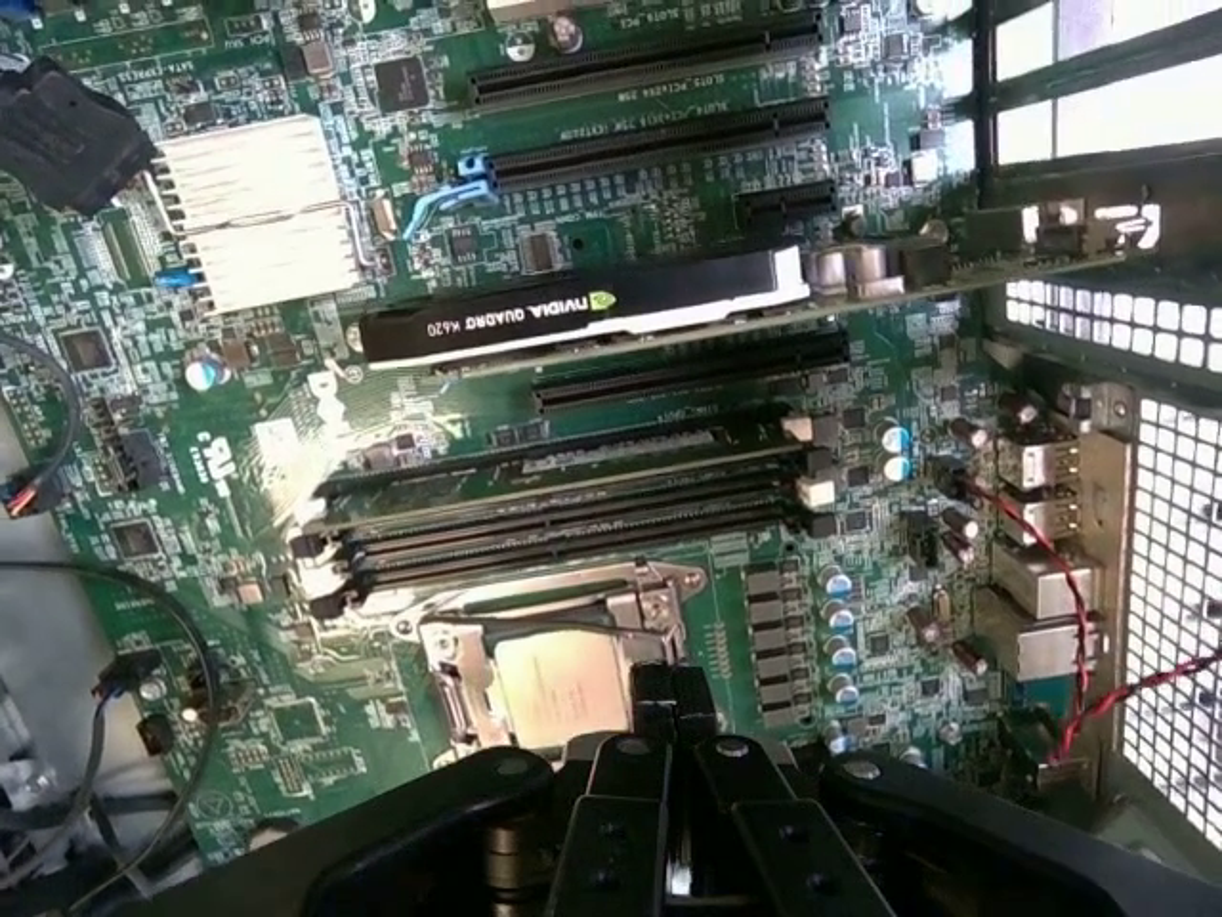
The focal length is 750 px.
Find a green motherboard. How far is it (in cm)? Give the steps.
Pixel: (193, 486)
Edges: (85, 432), (992, 408)
Size in the image = √((992 − 85)² + (432 − 408)²) = 907 px
True size ≈ 27.0 cm
Distance from the camera = focal length × true size ÷ size in the image = 750 × 27.0 ÷ 907 = 22.3 cm
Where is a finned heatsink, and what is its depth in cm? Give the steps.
Pixel: (256, 209)
Edges: (238, 126), (273, 302)
Size in the image = √((273 − 238)² + (302 − 126)²) = 179 px
True size ≈ 4.4 cm
Distance from the camera = focal length × true size ÷ size in the image = 750 × 4.4 ÷ 179 = 18.4 cm
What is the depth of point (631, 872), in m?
0.075
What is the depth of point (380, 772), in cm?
26.2
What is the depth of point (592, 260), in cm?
20.9
